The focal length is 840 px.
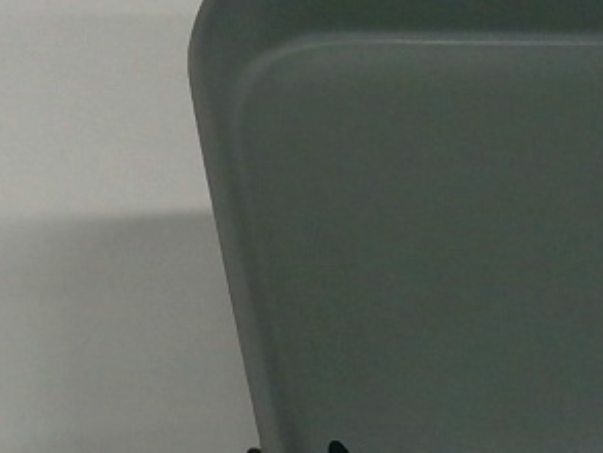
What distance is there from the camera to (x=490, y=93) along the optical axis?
161 millimetres

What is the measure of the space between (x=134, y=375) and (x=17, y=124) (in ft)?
0.305

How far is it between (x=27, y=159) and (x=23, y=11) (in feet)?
0.233

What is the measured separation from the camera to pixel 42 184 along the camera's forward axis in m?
0.227

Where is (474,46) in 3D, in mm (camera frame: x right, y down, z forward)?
(33, -35, 168)

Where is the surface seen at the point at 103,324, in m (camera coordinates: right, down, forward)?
(-0.049, 0.024, 0.200)

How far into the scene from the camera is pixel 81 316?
20.0cm

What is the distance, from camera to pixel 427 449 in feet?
0.362

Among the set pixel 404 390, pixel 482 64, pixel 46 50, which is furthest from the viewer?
pixel 46 50

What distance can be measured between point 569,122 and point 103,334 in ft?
0.373

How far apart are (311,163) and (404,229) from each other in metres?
0.019

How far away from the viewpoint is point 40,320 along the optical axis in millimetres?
197

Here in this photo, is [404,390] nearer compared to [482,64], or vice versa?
[404,390]

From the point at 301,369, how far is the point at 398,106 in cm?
5.9

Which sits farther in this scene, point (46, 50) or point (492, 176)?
point (46, 50)

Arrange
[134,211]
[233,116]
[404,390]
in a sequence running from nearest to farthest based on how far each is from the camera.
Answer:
1. [404,390]
2. [233,116]
3. [134,211]

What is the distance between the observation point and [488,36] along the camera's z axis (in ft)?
0.557

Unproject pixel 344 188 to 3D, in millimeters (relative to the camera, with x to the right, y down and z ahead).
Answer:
(7, -6, 138)

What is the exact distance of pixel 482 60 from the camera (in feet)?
0.546

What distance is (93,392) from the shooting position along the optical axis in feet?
0.612

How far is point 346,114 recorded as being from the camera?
149mm

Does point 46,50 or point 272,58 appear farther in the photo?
point 46,50
